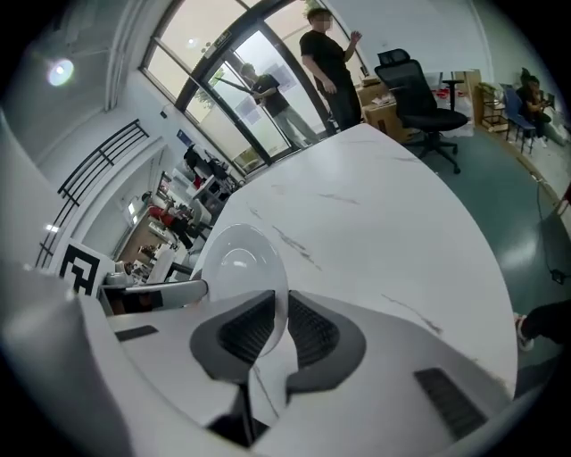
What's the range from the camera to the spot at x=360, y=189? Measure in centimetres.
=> Approximately 22.2 cm
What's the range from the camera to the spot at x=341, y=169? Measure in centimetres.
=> Approximately 29.1 cm
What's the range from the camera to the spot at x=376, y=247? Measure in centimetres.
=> Approximately 15.4 cm
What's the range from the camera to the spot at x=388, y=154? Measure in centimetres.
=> Approximately 22.7 cm
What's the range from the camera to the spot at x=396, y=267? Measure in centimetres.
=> Approximately 12.7 cm
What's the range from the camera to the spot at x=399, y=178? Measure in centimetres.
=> Approximately 18.3 cm
